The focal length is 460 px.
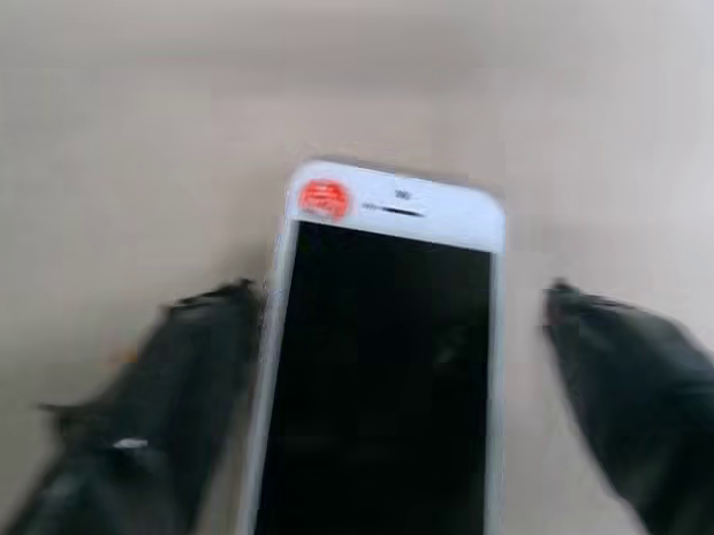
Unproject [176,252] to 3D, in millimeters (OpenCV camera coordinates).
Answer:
(-43, -3, 106)

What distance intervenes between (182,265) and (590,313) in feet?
0.286

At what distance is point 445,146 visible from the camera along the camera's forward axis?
12.9 cm

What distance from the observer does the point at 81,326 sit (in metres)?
0.098

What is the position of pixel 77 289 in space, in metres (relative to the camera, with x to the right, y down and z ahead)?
(-0.062, 0.005, 0.099)

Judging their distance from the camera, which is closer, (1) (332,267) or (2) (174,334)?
(2) (174,334)

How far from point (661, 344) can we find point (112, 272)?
10.7 cm

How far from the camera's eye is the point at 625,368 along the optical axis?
69 millimetres

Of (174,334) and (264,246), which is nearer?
(174,334)

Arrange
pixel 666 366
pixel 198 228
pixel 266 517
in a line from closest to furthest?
1. pixel 666 366
2. pixel 266 517
3. pixel 198 228

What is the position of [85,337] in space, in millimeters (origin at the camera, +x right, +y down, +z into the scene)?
(-59, 15, 97)

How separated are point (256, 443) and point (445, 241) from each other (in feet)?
0.207

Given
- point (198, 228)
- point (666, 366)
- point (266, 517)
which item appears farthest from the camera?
point (198, 228)

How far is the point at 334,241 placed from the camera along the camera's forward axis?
10.5cm

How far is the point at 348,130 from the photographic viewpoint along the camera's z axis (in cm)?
12.4

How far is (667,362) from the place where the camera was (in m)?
0.064

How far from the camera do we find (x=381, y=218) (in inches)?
4.35

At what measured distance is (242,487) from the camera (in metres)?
0.096

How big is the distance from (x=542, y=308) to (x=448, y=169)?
0.046 metres

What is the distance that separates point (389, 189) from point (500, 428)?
63 millimetres

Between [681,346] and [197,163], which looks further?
[197,163]

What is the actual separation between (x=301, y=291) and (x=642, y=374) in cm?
6.4

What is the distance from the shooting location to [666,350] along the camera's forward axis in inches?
2.62
